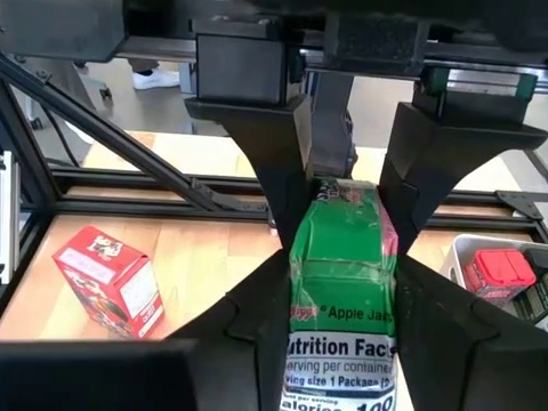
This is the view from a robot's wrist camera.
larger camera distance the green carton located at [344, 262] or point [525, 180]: point [525, 180]
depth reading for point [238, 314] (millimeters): 68
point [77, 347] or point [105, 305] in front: point [77, 347]
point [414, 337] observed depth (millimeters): 80
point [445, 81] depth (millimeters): 97
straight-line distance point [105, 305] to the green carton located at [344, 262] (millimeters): 338
